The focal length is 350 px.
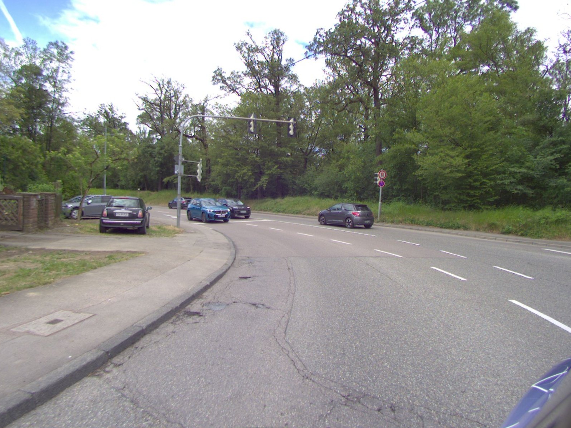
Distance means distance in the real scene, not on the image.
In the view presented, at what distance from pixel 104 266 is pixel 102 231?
7190 mm

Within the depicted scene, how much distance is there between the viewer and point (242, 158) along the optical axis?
4199cm

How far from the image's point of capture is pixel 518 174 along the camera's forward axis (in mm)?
21920

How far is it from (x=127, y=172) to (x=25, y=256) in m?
58.3

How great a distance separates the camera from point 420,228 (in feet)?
68.6

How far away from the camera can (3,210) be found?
10.5 m

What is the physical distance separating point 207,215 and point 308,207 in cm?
1118

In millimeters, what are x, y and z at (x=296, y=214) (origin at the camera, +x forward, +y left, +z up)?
(30709, -870, -67)

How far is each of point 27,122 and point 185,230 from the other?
20996 mm

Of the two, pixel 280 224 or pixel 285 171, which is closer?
pixel 280 224

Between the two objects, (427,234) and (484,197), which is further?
(484,197)

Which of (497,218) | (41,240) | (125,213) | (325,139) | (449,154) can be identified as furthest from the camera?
(325,139)

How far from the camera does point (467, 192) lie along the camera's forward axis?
22260mm

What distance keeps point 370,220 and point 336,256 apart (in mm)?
11126

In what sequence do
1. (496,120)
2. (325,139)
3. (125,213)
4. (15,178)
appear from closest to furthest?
(125,213)
(15,178)
(496,120)
(325,139)

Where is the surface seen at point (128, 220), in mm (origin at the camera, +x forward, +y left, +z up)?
(12782, 5840, -230)

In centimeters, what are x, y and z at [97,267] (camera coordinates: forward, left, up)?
(634, 349, -96)

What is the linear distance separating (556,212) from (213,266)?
55.7ft

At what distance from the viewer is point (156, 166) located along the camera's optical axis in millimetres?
56331

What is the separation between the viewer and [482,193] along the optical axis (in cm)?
2188

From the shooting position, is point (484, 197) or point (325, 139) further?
point (325, 139)

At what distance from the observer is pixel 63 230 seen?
11.7 metres

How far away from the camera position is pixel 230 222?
78.0 ft
